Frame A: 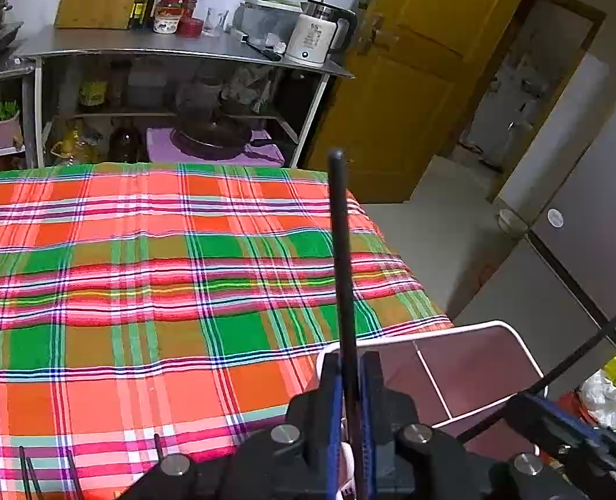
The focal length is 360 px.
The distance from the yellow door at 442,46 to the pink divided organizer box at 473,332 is 1.619 m.
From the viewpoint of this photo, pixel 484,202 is 2.699 m away.
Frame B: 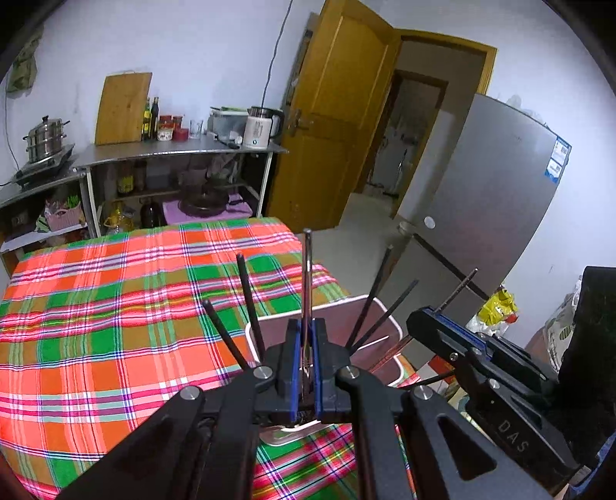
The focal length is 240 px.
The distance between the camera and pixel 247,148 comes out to 1.107 m.
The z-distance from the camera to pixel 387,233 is 2.482 m.
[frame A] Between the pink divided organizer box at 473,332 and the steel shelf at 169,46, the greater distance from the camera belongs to the steel shelf.
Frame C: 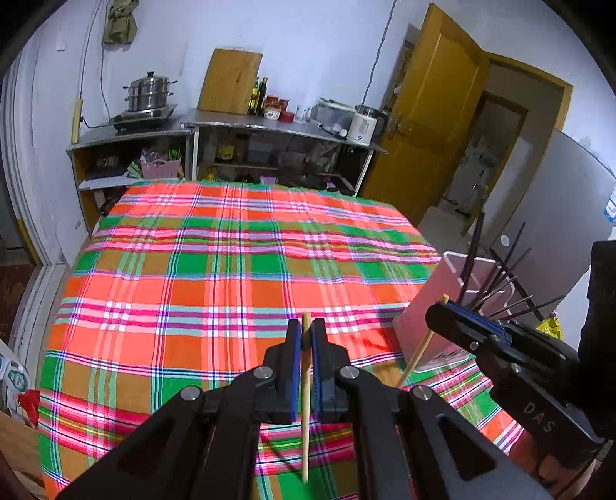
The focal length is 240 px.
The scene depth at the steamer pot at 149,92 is 0.747 m.
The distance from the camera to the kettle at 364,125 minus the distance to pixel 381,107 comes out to -0.335 m.
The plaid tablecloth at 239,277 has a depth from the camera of 0.315 m.
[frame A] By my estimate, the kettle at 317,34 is 1.050 m from the camera.
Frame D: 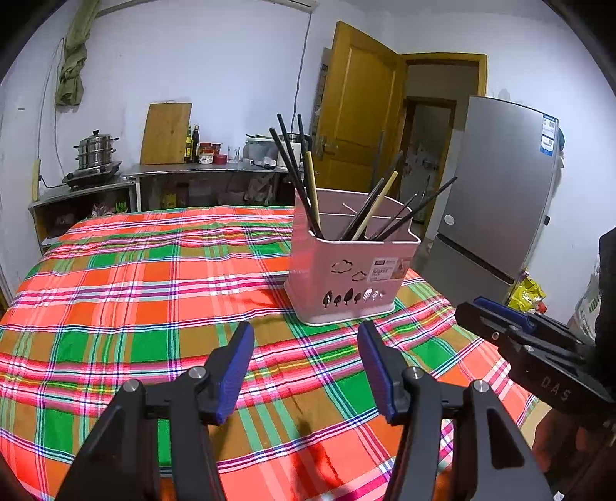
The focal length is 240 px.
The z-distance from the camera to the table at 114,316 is 0.213 m.
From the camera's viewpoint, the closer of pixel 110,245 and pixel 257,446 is pixel 257,446.
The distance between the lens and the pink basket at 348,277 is 0.256 m.
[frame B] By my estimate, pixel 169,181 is 1.237 m from the camera.
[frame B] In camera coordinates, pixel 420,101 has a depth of 2.310 m.
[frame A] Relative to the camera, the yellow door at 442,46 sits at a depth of 1.374 m.
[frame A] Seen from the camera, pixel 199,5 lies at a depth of 1.143 m.
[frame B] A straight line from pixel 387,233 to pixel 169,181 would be 2.146 m long.
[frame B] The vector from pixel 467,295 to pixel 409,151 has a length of 3.316 m.
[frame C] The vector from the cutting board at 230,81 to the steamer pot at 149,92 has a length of 0.506 m.
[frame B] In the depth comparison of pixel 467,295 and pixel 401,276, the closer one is pixel 467,295.
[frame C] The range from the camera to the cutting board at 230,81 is 1.046 m.
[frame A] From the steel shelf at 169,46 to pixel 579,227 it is 1.341 m.
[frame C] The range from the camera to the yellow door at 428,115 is 1.235 m.
